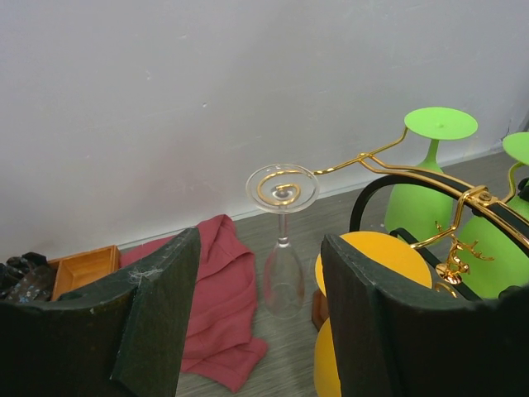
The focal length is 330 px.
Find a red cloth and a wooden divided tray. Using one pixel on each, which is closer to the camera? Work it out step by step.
Red cloth: pixel (223, 353), depth: about 44.2 cm
Wooden divided tray: pixel (79, 269), depth: about 55.3 cm
Comparison: 44.2 < 55.3
Closer to the camera: red cloth
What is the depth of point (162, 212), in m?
0.607
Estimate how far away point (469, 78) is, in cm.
60.5
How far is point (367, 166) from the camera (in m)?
0.339
